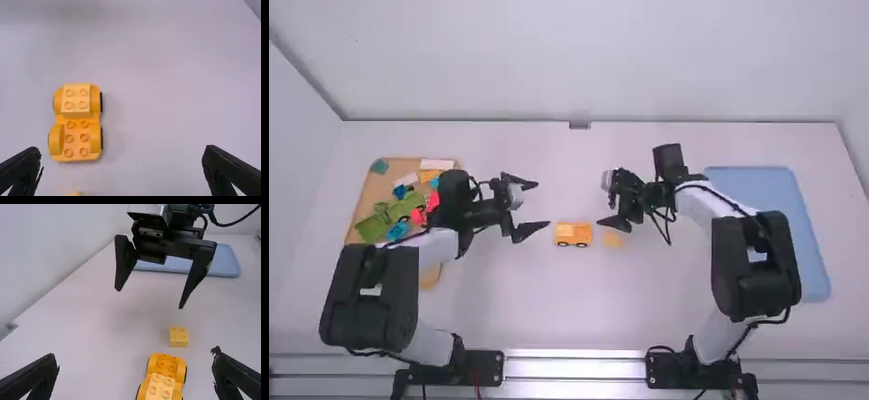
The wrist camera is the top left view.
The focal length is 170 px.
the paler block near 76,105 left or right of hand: left
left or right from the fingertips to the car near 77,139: left
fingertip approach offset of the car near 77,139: 0.081 metres
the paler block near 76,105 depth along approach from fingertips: 0.098 metres
